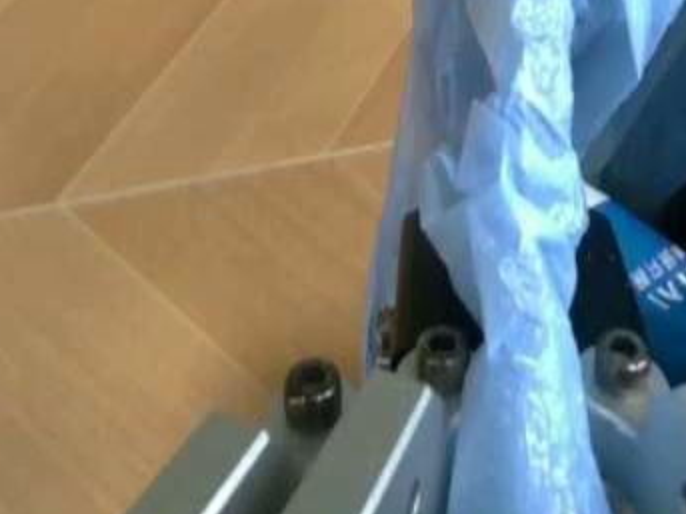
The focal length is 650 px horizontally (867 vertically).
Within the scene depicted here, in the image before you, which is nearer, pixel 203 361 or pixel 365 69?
pixel 203 361

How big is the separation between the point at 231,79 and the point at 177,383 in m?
0.196

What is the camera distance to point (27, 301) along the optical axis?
1.634 ft

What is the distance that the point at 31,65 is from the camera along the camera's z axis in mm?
566

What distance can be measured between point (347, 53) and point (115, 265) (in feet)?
0.739

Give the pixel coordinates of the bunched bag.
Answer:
[511, 291]

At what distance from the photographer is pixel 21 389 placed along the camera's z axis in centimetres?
47.8

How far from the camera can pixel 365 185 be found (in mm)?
523

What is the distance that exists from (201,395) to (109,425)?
0.060 meters

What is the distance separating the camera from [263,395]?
46.9 cm

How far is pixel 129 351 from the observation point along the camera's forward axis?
48.4cm

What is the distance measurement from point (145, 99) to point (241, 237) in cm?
12.7

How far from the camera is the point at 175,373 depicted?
0.478 meters

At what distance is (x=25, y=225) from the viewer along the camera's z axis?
1.701 ft

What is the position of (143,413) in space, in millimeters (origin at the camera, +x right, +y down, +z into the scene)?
(-131, 78, 469)

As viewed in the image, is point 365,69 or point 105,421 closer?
point 105,421

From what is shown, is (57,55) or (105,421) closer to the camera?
(105,421)

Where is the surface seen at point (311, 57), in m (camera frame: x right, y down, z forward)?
(-0.026, -0.130, 0.565)
